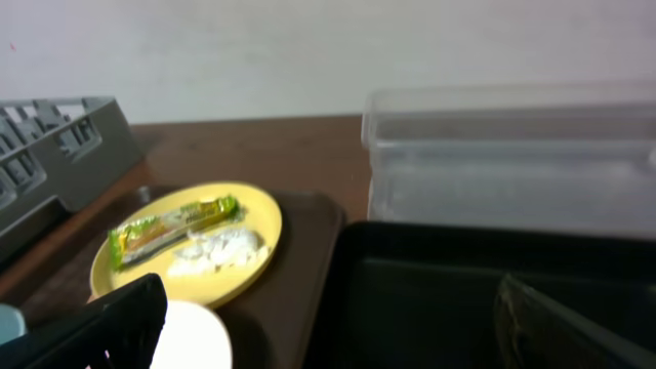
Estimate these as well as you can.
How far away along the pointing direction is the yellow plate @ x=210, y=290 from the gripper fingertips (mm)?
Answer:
157 millimetres.
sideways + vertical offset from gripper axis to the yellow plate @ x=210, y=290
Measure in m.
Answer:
Move 0.103 metres to the left and 0.139 metres down.
